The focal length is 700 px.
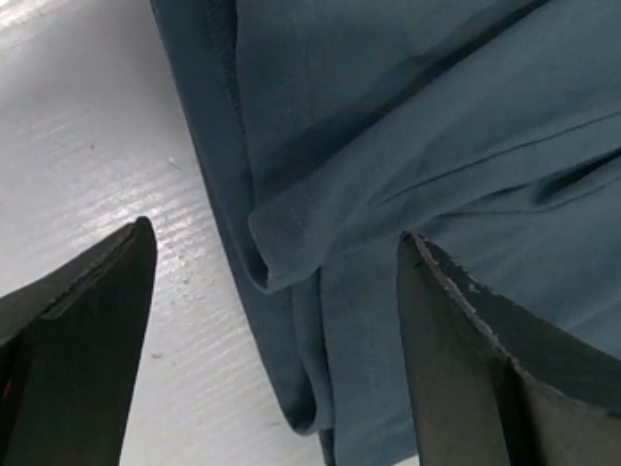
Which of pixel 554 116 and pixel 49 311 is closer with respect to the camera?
pixel 49 311

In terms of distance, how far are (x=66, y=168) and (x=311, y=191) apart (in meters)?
0.078

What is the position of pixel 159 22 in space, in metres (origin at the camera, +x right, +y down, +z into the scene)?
(-0.044, -0.062, 0.199)

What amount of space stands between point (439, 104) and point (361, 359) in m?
0.098

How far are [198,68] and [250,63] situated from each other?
1.6 cm

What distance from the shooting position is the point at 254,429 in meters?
0.275

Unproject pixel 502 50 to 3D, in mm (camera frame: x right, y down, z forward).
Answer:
(61, -57, 216)

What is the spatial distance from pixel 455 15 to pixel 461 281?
134 millimetres

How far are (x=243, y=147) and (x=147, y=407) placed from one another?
0.104 meters

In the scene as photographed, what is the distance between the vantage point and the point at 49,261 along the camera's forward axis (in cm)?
22.8

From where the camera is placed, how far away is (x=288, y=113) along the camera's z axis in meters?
0.217

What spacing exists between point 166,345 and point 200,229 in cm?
4.5

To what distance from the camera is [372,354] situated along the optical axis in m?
0.259

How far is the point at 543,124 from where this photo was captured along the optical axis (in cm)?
23.4

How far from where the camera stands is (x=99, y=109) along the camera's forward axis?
21.3cm

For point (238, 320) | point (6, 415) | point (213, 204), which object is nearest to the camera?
point (6, 415)

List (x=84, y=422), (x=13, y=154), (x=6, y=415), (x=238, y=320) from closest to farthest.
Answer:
(x=6, y=415) → (x=84, y=422) → (x=13, y=154) → (x=238, y=320)

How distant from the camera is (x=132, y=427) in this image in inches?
10.23

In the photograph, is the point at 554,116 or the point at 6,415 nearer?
the point at 6,415

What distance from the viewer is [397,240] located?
0.241 metres

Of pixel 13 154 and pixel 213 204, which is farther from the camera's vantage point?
pixel 213 204

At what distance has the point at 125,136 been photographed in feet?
0.717

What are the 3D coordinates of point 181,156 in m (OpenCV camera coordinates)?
(-0.042, -0.025, 0.226)
